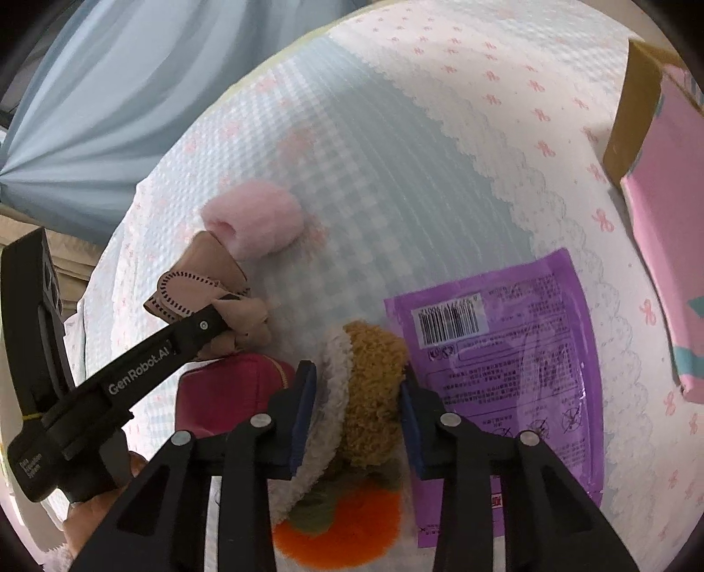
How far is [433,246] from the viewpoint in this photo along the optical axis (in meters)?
0.143

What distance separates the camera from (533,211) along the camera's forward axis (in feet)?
0.399

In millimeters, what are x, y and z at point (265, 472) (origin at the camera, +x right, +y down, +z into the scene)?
(-25, 50, 64)

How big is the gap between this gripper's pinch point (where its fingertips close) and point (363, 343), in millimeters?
22

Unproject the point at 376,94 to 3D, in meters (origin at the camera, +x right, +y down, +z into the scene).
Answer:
(0.020, -0.182, 0.188)

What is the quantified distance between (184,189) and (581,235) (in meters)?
0.411

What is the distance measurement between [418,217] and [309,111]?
17.1 cm

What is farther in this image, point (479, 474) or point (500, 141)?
point (500, 141)

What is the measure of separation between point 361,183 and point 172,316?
149 mm

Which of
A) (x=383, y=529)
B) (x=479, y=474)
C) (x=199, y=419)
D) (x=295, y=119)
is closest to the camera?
(x=479, y=474)

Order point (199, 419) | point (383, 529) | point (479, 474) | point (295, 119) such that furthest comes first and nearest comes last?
point (295, 119), point (199, 419), point (383, 529), point (479, 474)

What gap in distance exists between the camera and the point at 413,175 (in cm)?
15.6

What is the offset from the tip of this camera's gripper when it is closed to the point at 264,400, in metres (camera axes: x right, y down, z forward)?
(-0.048, 0.016, 0.001)

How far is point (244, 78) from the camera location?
336 millimetres

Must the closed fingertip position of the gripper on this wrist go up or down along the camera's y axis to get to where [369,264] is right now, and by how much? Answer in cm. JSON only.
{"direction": "up", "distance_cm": 5.7}

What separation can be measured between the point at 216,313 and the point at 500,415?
16.0 centimetres

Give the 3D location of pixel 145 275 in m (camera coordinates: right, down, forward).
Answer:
(-0.282, -0.034, 0.289)

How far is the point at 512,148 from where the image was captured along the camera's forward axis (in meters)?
0.132

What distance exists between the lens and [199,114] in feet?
1.775

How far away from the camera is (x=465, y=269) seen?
13.3 centimetres

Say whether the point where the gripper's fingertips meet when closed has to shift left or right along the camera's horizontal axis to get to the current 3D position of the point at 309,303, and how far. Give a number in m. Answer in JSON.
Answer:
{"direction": "left", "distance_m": 0.029}

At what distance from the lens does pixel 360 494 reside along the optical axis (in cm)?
10.3

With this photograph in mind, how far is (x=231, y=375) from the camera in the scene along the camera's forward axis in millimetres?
141

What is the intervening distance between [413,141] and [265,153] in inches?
5.61

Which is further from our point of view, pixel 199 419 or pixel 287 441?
pixel 199 419

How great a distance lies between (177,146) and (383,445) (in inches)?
21.70
